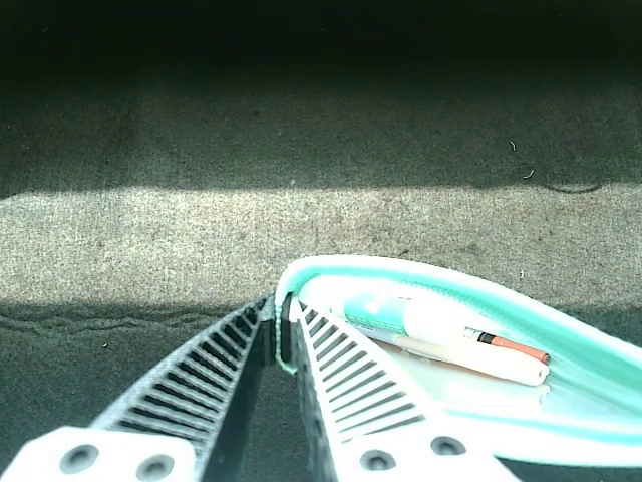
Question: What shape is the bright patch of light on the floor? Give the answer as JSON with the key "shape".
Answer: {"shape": "horizontal band"}

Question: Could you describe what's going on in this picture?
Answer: A gripper with two ribbed, pale fingers is holding the edge of a pale green, partly see-through pouch with a few slim items inside. Below is a dark grey carpet-like surface, with a band of bright light running across it.

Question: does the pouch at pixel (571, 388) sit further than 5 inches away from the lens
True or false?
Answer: true

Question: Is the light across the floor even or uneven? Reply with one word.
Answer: Uneven

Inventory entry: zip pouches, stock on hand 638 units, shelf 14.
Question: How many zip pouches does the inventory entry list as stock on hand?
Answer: 638 units

